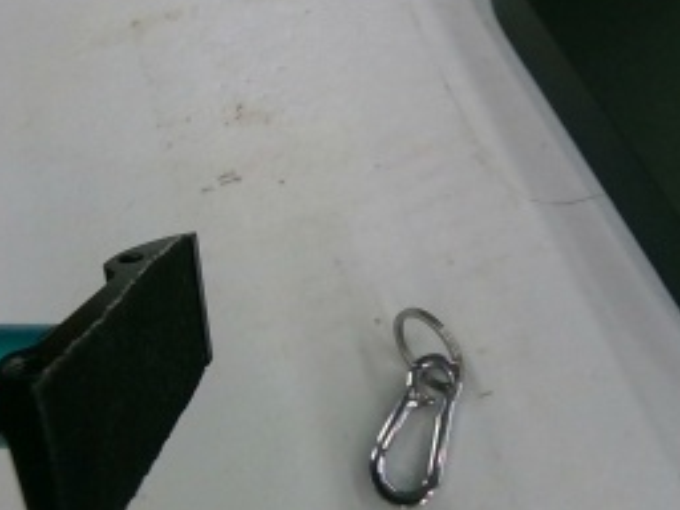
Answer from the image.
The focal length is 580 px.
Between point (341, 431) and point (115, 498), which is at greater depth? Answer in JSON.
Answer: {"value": "point (341, 431)"}
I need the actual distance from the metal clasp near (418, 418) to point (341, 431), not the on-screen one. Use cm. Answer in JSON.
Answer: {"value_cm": 2.6}
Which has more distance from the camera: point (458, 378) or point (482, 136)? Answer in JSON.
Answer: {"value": "point (482, 136)"}
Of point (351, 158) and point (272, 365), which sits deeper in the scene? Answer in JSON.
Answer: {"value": "point (351, 158)"}
